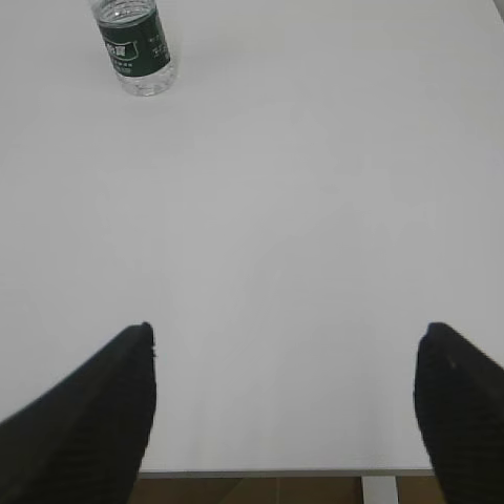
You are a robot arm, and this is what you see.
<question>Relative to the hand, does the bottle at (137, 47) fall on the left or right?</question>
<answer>With respect to the fingers, the bottle at (137, 47) is located on the left.</answer>
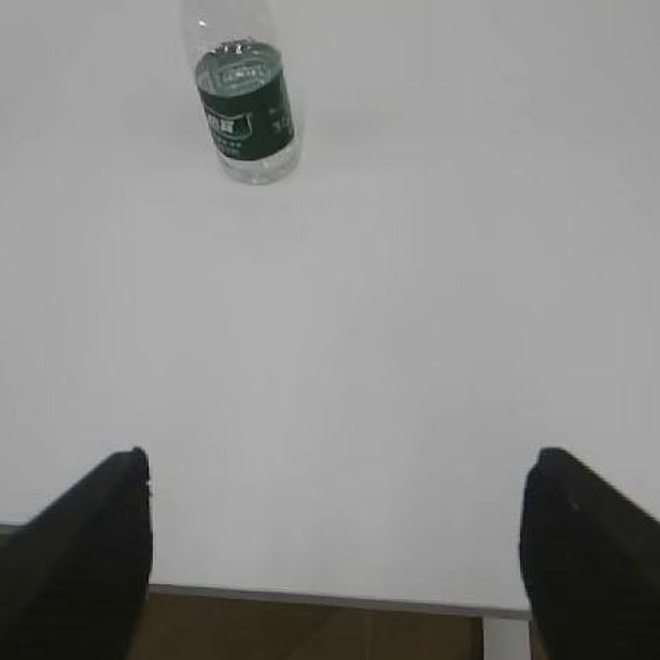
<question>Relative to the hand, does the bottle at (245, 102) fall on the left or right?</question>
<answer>With respect to the fingers, the bottle at (245, 102) is located on the left.</answer>
